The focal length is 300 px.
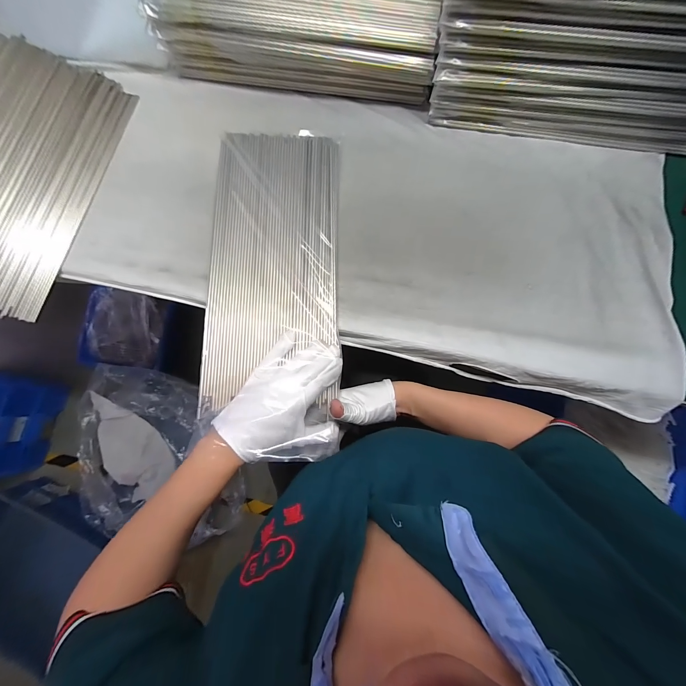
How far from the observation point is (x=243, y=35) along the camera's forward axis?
41.1cm

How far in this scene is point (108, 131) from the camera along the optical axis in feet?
1.535

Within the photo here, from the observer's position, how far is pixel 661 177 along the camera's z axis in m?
0.415

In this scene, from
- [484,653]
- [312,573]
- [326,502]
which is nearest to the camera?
[484,653]

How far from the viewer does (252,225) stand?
0.416m

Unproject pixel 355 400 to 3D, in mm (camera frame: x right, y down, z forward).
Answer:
(16, 70, 371)

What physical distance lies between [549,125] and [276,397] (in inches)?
21.04

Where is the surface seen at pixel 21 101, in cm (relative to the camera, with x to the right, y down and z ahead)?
(-47.1, -35.3, 44.2)

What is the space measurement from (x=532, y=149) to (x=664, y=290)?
26.2cm

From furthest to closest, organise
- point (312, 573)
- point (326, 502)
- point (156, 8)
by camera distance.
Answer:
point (156, 8) → point (326, 502) → point (312, 573)

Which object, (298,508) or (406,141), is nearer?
(298,508)

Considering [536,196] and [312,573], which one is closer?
[312,573]

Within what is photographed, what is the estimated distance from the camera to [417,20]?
394 millimetres

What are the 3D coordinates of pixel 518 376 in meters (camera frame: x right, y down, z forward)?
(0.228, 0.043, 0.393)

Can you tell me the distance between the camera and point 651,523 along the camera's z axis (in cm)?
19.0

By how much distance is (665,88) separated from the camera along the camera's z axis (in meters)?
0.372

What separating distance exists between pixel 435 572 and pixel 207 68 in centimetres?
67.8

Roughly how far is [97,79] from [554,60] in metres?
0.647

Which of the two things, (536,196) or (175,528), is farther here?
(536,196)

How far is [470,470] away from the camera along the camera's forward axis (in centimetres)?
26.8

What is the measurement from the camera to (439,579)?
18.7 cm

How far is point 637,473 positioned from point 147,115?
46.32 inches

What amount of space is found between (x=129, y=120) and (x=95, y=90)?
6.2 centimetres
